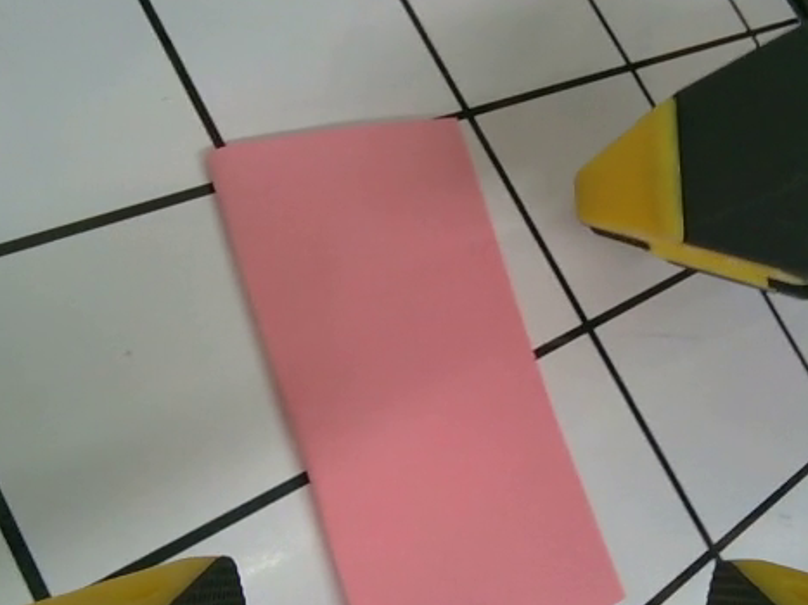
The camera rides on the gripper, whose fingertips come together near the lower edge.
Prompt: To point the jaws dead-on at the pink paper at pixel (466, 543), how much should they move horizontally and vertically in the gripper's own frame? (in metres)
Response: Left: 0.002 metres, down: 0.089 metres.

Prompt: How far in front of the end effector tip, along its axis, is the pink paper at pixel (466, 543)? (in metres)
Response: About 0.105 metres.

